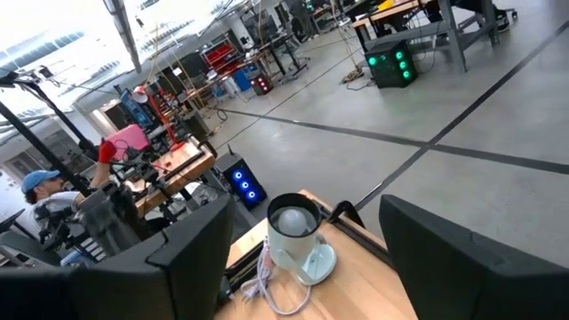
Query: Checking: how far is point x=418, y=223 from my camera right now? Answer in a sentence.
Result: In camera coordinates, point x=418, y=223 has a depth of 8 centimeters.
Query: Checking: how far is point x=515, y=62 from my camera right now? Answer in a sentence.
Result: In camera coordinates, point x=515, y=62 has a depth of 261 centimeters.
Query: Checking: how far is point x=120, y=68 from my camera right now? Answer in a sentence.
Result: In camera coordinates, point x=120, y=68 has a depth of 475 centimeters.
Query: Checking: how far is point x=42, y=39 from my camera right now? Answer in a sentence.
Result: In camera coordinates, point x=42, y=39 has a depth of 384 centimeters.
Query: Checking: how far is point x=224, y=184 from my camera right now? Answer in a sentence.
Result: In camera coordinates, point x=224, y=184 has a depth of 253 centimeters.
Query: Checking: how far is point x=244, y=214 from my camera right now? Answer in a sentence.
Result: In camera coordinates, point x=244, y=214 has a depth of 258 centimeters.
